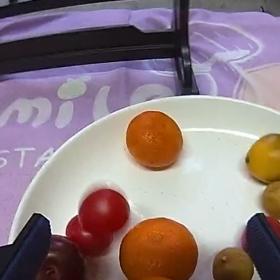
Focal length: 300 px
> What gripper opening do I need for the topmost round orange located at (154, 140) (cm)? No need to be exact. Just the number.
4
> Is the dark maroon plum located at (58, 266) nearer the camera than the smooth red cherry tomato located at (103, 211), or is it the reverse?
dark maroon plum
> What's the z-distance of the topmost round orange located at (154, 140) from the camera (cm)? No need to be exact. Just the number.
22
